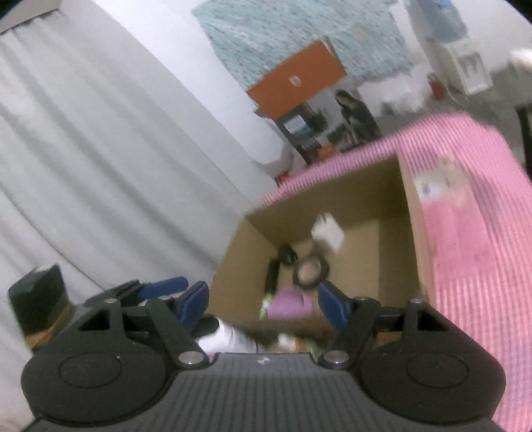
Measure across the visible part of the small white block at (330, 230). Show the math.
Actual size ≈ 4.7 cm
Endpoints: (320, 245), (337, 222)
Size in pixels = √((337 - 320)² + (245 - 222)²) = 29 px
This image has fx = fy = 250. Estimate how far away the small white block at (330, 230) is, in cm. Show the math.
Distance = focal length × actual size / size in pixels = 250 × 4.7 / 29 = 40.5 cm
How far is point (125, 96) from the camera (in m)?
1.15
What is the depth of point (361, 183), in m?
0.34
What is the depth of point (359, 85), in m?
1.42
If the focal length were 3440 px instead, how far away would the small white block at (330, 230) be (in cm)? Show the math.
Distance = focal length × actual size / size in pixels = 3440 × 4.7 / 29 = 557.5 cm
